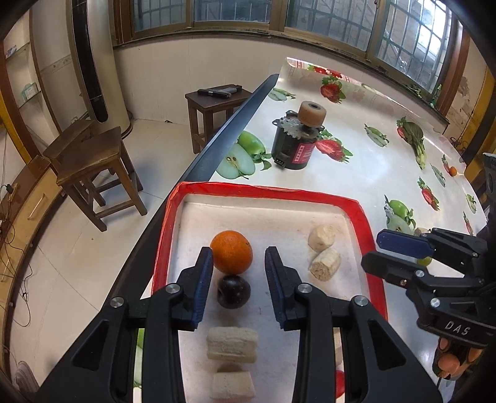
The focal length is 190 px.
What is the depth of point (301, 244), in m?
0.184
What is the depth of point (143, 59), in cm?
111.7
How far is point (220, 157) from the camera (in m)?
0.239
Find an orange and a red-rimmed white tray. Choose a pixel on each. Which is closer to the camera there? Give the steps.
Orange: pixel (233, 254), depth ≈ 13.7 cm
Red-rimmed white tray: pixel (278, 217), depth ≈ 19.8 cm
Depths: 13.7 < 19.8
Closer to the camera: orange
